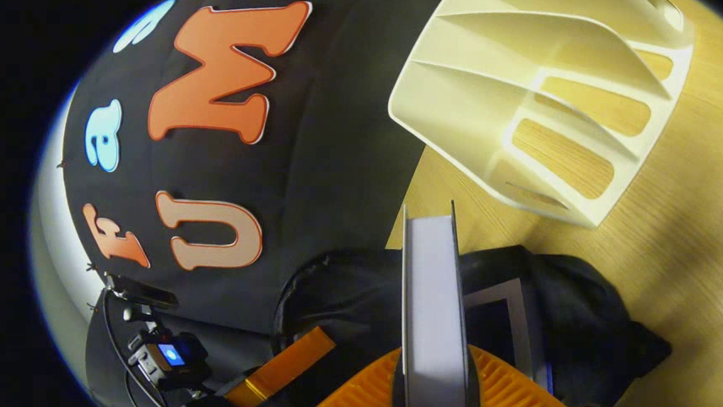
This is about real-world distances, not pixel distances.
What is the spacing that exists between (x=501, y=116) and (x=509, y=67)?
0.084m

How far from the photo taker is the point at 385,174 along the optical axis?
68.4cm

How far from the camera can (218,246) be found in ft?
2.287

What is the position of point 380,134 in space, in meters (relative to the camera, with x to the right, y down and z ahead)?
(0.037, -0.181, 0.613)

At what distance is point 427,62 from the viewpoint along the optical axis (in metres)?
0.276

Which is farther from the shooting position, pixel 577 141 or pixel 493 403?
pixel 577 141

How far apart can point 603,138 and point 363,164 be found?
0.526 meters

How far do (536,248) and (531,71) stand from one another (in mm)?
275

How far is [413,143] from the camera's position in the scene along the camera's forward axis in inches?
25.34

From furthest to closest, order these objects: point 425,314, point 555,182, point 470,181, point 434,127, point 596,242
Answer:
point 470,181
point 434,127
point 555,182
point 596,242
point 425,314

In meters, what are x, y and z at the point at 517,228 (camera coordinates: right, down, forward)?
(0.193, 0.031, 0.297)

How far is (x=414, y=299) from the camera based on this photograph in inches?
5.25

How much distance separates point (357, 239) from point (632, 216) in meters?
0.703

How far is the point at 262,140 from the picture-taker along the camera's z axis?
55.8cm

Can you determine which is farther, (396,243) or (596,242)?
(396,243)

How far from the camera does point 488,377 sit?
0.084 meters

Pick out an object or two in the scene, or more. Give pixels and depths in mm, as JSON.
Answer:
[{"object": "schoolbag", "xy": [576, 317], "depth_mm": 153}]

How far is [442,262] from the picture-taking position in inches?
5.67
